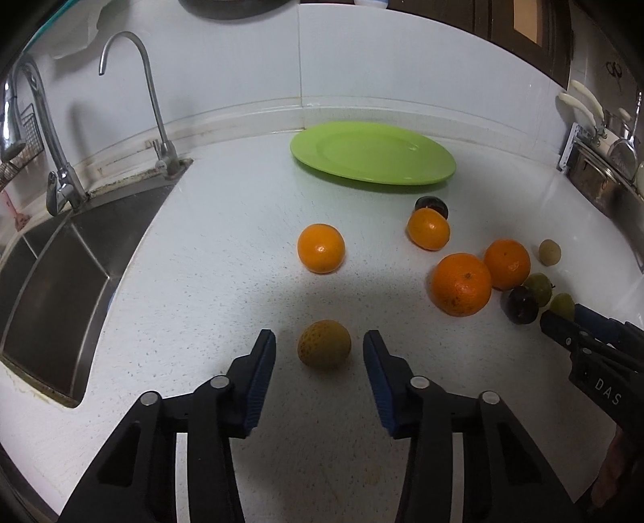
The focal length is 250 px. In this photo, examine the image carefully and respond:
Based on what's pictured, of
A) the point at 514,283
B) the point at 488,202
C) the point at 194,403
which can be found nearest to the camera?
the point at 194,403

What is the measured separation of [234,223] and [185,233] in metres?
0.050

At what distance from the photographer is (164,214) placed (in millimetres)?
234

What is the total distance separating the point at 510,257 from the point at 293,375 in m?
0.166

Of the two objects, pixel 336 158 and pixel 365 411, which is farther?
pixel 336 158

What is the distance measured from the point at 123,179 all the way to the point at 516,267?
23.06 inches

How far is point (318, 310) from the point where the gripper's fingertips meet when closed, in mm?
26

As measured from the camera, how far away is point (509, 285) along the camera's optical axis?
142 mm

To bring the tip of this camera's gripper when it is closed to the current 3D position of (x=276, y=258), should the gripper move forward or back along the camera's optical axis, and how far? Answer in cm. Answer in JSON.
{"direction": "forward", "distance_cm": 5.3}

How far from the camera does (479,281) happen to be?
12.6 cm

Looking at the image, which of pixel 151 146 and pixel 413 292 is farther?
pixel 151 146

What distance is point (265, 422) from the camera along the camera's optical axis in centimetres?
10.9

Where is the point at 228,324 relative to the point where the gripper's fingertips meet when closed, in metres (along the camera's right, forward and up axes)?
(-0.058, 0.018, 0.002)

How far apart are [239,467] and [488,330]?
0.173 metres

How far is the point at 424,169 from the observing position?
26.7 centimetres

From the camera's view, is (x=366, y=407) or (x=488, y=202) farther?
(x=488, y=202)

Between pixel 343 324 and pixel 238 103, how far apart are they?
1.348ft

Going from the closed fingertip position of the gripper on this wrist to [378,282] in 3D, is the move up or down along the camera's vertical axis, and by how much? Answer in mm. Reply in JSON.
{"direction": "up", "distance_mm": 28}

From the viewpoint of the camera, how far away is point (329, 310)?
15.4 centimetres

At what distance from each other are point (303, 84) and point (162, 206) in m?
0.300

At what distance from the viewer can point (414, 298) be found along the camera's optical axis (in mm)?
158

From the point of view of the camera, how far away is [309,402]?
0.117m

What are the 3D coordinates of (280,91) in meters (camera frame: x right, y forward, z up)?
(-0.066, 0.337, 0.308)

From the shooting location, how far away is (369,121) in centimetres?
37.5

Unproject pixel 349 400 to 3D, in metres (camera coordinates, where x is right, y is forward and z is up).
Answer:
(0.016, 0.117, -0.067)

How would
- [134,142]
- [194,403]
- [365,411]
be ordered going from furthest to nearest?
[134,142] → [365,411] → [194,403]

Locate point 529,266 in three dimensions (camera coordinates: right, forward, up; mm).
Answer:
(160, 138, 5)
